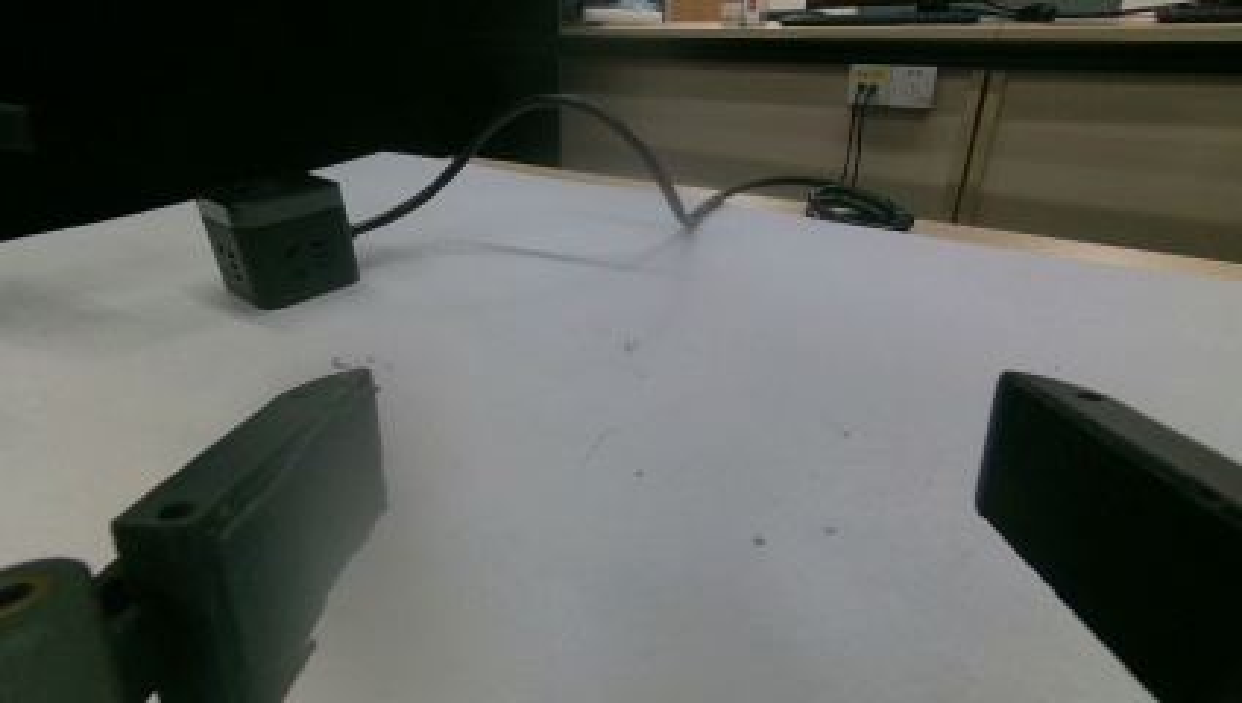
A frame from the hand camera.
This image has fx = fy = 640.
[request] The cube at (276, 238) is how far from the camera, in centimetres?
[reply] 32.5 centimetres
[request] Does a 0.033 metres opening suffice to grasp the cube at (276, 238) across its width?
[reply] no
